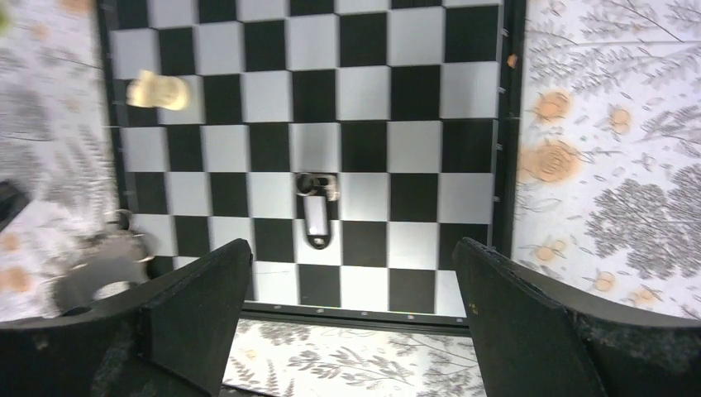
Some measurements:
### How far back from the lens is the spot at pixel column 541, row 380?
approximately 0.082m

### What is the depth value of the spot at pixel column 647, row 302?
approximately 0.257m

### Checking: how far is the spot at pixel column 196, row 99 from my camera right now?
approximately 0.270m

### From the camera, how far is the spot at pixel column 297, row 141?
approximately 0.261m

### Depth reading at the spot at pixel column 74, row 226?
approximately 0.334m

